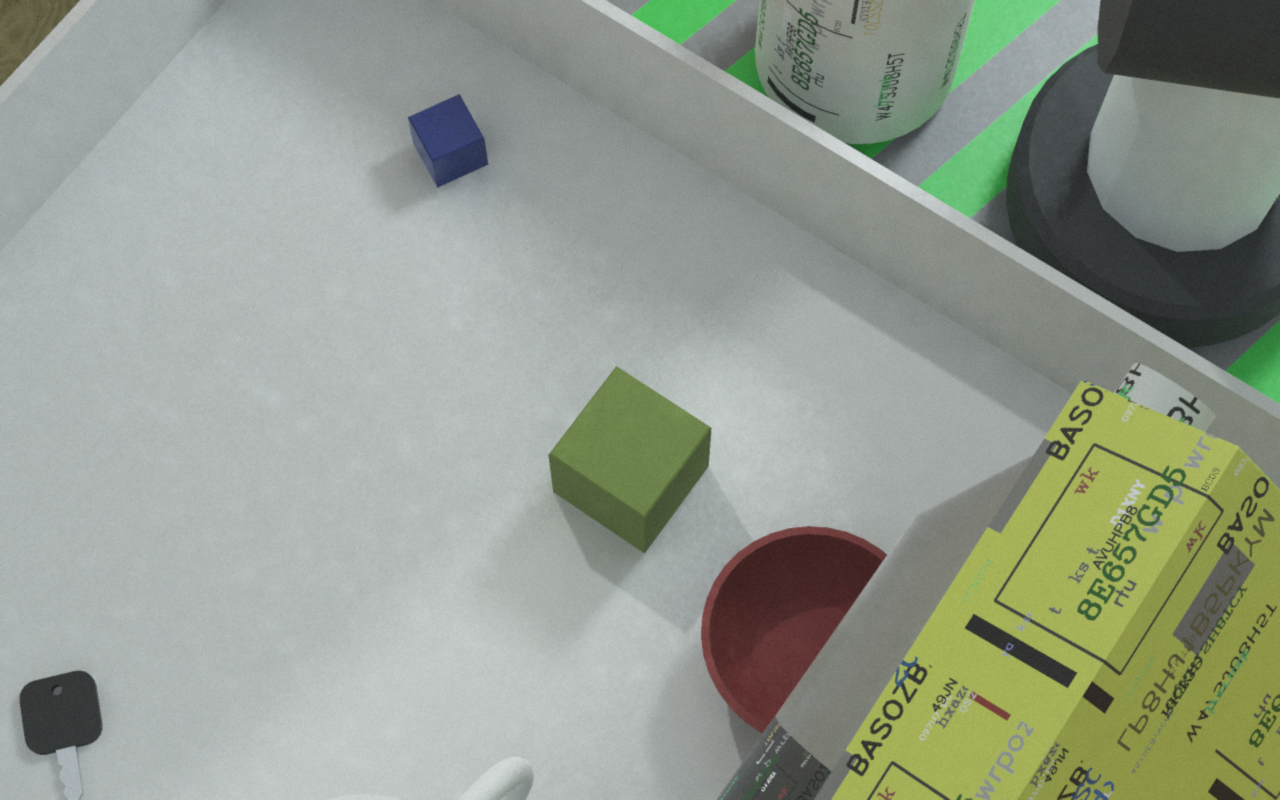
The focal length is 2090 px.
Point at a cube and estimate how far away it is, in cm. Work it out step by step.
Pixel: (630, 459)
Edges: (575, 419), (685, 497)
Apparent span = √((685 − 575)² + (497 − 419)²) = 135 px
Real span ≈ 5.2 cm
Distance = focal length × real span ÷ apparent span = 2090 × 5.2 ÷ 135 = 80.5 cm
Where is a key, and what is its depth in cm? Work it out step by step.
Pixel: (62, 722)
Edges: (26, 743), (101, 731)
Apparent span = √((101 − 26)² + (743 − 731)²) = 76 px
Real span ≈ 2.7 cm
Distance = focal length × real span ÷ apparent span = 2090 × 2.7 ÷ 76 = 74.2 cm
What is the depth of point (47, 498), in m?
0.794
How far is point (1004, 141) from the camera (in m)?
0.853
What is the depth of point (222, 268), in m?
0.830
